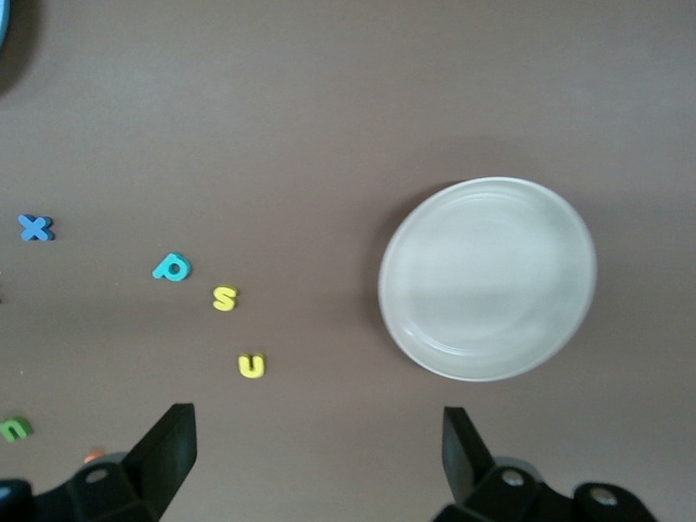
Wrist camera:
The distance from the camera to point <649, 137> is 0.376 m.
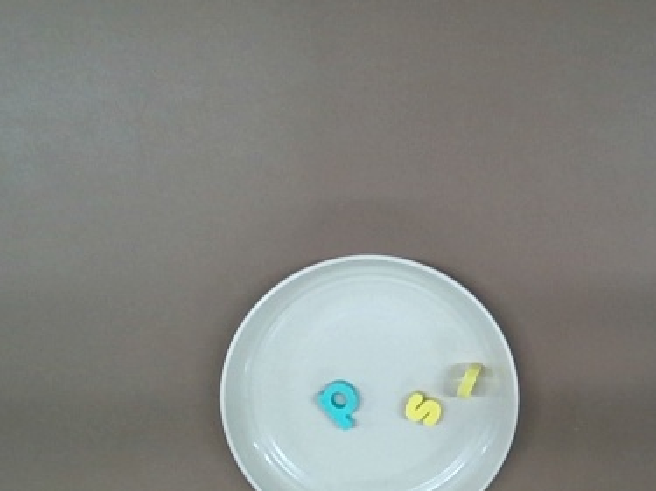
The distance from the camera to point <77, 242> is 0.489 m.
